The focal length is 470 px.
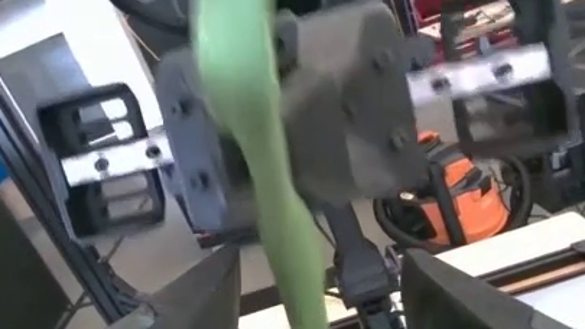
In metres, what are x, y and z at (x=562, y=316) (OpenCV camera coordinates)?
(0.360, 0.204, 0.620)

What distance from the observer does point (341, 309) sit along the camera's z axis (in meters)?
0.786

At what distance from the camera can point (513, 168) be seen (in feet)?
7.081

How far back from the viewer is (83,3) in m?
4.666

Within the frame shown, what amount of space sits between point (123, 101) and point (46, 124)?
0.098 ft

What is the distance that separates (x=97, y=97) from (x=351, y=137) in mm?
102

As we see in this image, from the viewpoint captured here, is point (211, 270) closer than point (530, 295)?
Yes

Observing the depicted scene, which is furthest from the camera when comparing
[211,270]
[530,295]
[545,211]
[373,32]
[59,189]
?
[545,211]

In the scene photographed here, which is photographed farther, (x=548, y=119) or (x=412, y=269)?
(x=548, y=119)

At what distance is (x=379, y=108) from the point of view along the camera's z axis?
0.482 feet

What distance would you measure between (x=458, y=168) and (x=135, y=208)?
1.823 metres

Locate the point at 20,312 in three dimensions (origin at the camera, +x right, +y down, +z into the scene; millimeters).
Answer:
(-1540, 839, 2558)

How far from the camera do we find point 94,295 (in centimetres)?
65.1

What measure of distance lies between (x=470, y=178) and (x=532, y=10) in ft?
6.005

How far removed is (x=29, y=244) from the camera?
2.827 metres

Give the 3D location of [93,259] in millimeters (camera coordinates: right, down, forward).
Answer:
(-277, 132, 636)

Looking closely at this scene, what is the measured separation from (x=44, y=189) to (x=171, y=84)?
0.532 m

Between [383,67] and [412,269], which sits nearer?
[412,269]

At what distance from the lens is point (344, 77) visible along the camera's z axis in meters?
0.144

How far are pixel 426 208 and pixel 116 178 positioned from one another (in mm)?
1814

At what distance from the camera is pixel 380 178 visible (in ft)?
0.489

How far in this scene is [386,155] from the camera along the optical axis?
149 millimetres

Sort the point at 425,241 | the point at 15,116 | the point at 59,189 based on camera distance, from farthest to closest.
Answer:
the point at 425,241 → the point at 15,116 → the point at 59,189
